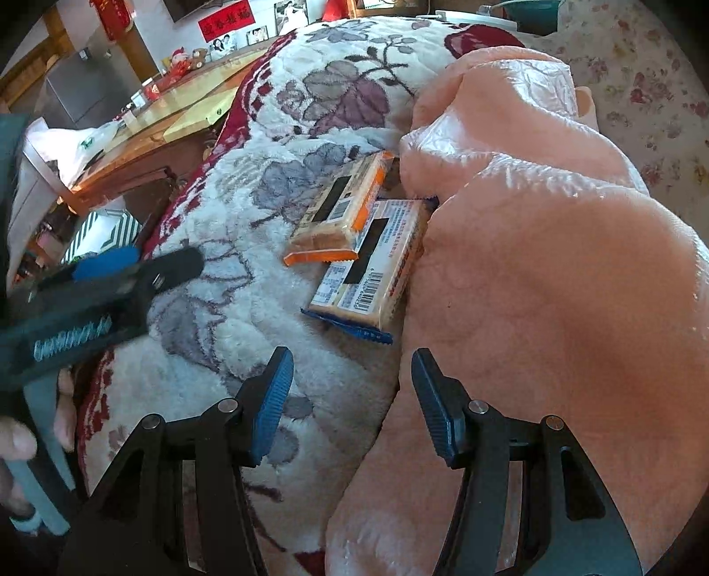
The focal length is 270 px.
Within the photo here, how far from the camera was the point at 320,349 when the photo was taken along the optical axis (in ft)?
0.590

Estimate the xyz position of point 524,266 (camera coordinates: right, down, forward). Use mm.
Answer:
(68, -9, 91)

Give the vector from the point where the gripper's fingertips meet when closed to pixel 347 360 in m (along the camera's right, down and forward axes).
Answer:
(-0.004, 0.010, 0.048)

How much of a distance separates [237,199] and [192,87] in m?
0.960

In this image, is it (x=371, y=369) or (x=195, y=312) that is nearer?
(x=371, y=369)

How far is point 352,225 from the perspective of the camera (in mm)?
182

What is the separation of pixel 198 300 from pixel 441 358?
0.642 feet

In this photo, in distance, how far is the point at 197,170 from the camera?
1.135 feet

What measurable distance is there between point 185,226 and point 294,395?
0.233 metres

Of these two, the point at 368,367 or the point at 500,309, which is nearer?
the point at 500,309

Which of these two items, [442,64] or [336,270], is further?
[442,64]

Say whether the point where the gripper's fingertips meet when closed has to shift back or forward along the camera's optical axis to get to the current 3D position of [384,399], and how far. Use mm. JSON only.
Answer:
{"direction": "forward", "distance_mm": 34}

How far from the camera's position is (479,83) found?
0.550ft

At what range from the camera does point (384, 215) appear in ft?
0.646

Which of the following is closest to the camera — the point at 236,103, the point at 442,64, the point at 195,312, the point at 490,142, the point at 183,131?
the point at 490,142

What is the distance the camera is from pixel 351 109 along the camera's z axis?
31.7 centimetres

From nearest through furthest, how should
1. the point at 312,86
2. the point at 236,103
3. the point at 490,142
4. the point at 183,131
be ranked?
1. the point at 490,142
2. the point at 312,86
3. the point at 236,103
4. the point at 183,131

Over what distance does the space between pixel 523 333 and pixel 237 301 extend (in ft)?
0.643

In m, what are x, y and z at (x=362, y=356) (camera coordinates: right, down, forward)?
(0.008, 0.044, 0.178)

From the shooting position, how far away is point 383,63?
27.9 centimetres

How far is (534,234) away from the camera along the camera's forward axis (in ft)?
0.264

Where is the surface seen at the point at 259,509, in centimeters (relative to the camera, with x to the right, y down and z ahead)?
(-6.3, 15.1, 13.4)

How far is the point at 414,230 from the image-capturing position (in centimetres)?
18.2

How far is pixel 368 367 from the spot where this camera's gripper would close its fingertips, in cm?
4.8

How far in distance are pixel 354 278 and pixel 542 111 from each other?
0.177m

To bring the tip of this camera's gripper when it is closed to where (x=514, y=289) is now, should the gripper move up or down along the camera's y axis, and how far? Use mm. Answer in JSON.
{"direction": "up", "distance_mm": 37}

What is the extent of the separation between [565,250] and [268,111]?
0.436 metres
